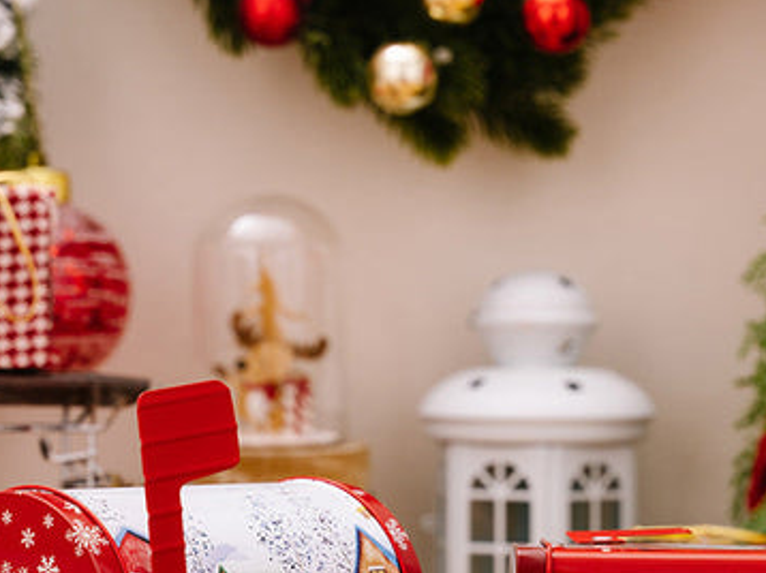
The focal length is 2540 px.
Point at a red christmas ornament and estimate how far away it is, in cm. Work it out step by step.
Pixel: (86, 291)
Edge pixels: (84, 214), (86, 366)
Apparent size = √((86 − 84)² + (366 − 214)²) = 152 px
True size ≈ 7.2 cm
Depth = focal length × true size ÷ apparent size = 2540 × 7.2 ÷ 152 = 120.3 cm
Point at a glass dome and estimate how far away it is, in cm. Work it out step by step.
Pixel: (272, 321)
Edge pixels: (255, 199), (292, 443)
Apparent size = √((292 − 255)² + (443 − 199)²) = 247 px
True size ≈ 12.8 cm
Depth = focal length × true size ÷ apparent size = 2540 × 12.8 ÷ 247 = 131.6 cm
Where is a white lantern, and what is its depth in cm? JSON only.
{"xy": [523, 456], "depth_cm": 126.3}
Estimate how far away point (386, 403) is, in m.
1.391
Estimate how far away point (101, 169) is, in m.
1.382
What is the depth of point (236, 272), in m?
1.323
